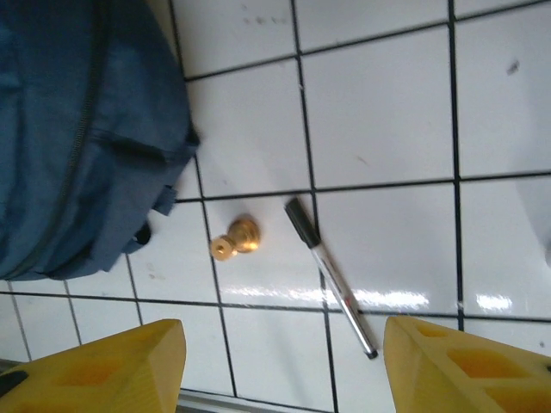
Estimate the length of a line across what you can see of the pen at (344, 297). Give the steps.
Physical span ≈ 14.2 cm
Opposite edges: (289, 199), (377, 356)
Span in the image = √((377 − 289)² + (356 − 199)²) = 180 px
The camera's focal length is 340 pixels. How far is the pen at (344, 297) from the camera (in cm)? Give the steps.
Depth = focal length × physical span / span in the image = 340 × 14.2 / 180 = 26.8 cm
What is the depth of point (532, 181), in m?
0.213
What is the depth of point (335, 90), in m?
0.242
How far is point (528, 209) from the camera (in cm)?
21.7
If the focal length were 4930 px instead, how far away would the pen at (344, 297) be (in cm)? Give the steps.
Depth = focal length × physical span / span in the image = 4930 × 14.2 / 180 = 388.9 cm
